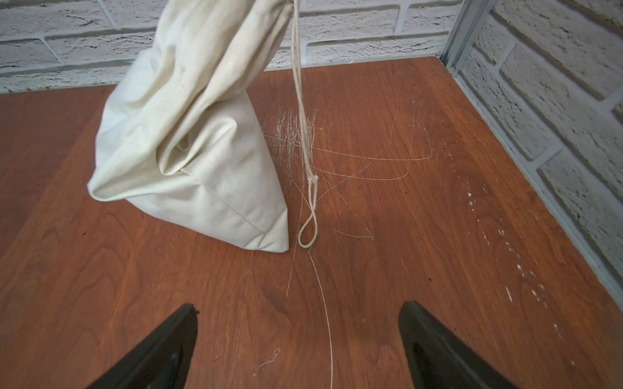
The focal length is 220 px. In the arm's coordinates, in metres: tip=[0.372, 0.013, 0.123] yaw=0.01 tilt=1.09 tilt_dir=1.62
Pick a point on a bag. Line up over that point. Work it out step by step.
Bag: at (182, 157)
Where the gripper would land: (310, 338)
Error right in the picture ≈ -0.081 m
Error up in the picture ≈ 0.089 m
Picture right, in the arm's axes = (cos(yaw), sin(yaw)) = (cos(0.01), sin(0.01)) = (1.000, 0.010)
Picture up, in the arm's axes = (-sin(yaw), cos(yaw)) = (-0.010, 1.000)
Move = error right × picture right + error up × picture up = -0.081 × (1.000, 0.010) + 0.089 × (-0.010, 1.000) = (-0.082, 0.088) m
Target = tip + move = (0.372, 0.013) + (-0.082, 0.088) = (0.290, 0.101) m
Distance to move = √((-0.082)² + 0.088²) = 0.120 m
Lined up to begin with (within 0.02 m)? 0.120 ≥ 0.02, so no
